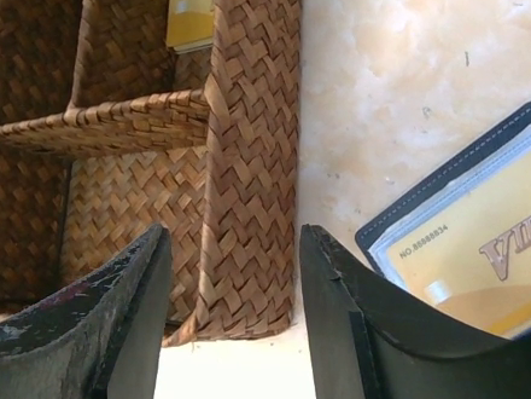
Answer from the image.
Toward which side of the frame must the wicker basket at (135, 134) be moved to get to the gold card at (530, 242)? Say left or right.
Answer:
right
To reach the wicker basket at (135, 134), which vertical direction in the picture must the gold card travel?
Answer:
up
